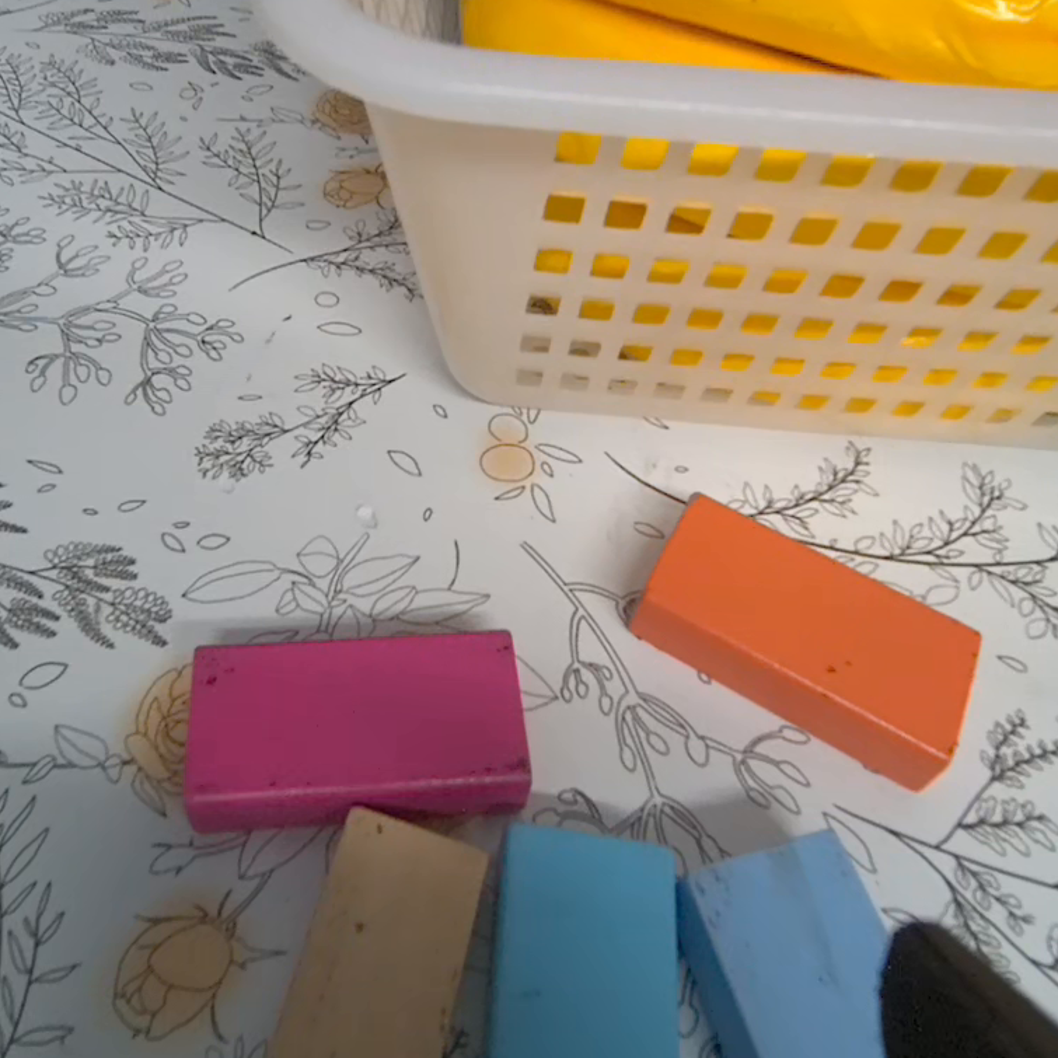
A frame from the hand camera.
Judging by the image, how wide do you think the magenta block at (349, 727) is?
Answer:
About 0.028 m
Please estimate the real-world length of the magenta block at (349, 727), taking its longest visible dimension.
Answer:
About 0.060 m
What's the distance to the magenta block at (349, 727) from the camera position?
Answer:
About 0.167 m
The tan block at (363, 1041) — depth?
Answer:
About 0.138 m
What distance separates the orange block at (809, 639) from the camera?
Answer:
About 0.179 m
